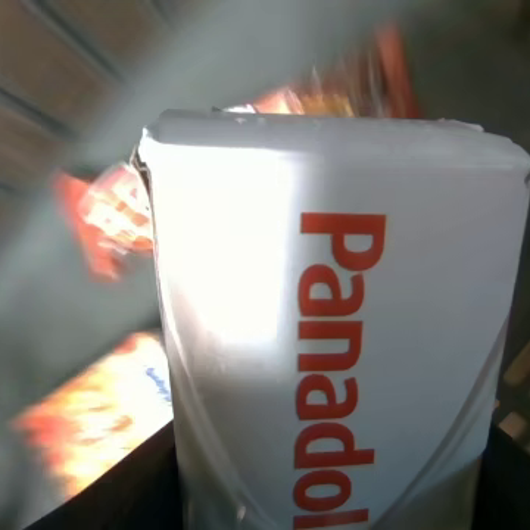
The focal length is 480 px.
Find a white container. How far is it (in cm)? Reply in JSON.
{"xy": [339, 223], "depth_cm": 6.1}
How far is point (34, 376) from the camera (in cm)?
23.8
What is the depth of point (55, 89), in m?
0.201
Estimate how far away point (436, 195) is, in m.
0.062
